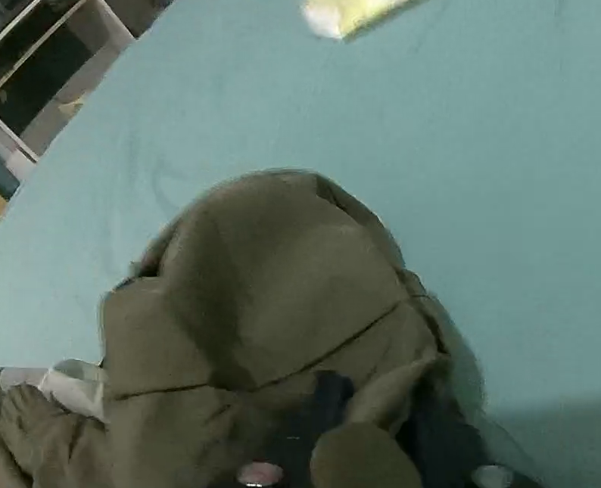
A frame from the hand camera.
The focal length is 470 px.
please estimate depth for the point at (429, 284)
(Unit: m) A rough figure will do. 0.19 m from the camera.
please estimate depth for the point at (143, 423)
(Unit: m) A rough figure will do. 0.14 m from the camera.
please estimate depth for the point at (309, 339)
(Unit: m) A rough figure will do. 0.14 m from the camera.
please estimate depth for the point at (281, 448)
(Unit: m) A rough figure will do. 0.08 m from the camera.
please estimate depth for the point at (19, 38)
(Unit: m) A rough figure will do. 1.21 m from the camera.
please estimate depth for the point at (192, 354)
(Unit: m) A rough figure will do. 0.15 m from the camera.
